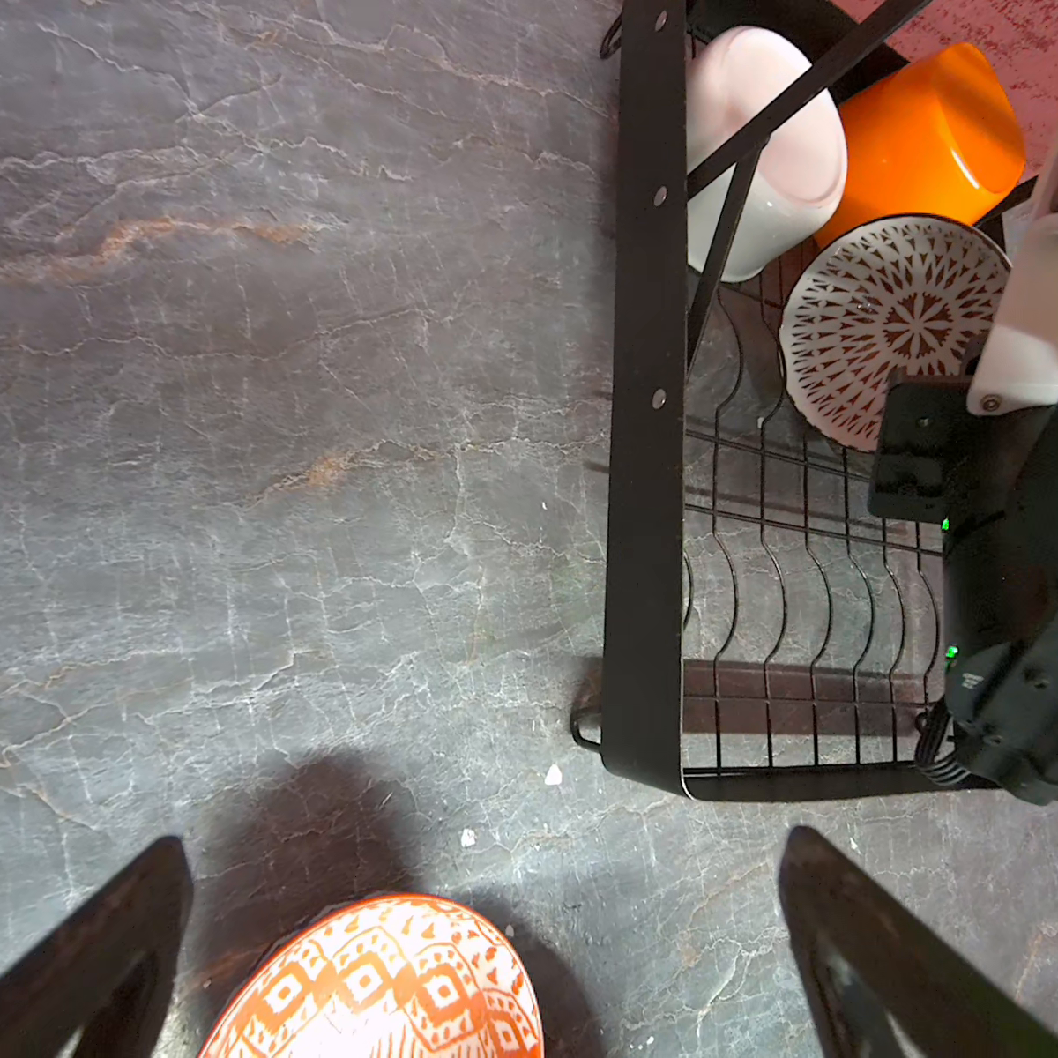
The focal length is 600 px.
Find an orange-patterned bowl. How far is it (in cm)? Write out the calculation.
Location: (400, 975)
Edge pixels: (253, 976), (526, 976)
Apparent size = 526 − 253 = 273 px
Actual size ≈ 9.1 cm
Depth = focal length × actual size / apparent size = 600 × 9.1 / 273 = 20.0 cm
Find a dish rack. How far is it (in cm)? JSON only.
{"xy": [771, 685], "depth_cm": 34.9}
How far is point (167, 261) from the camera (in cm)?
24.0
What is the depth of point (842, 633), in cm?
38.2
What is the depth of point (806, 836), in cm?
9.0
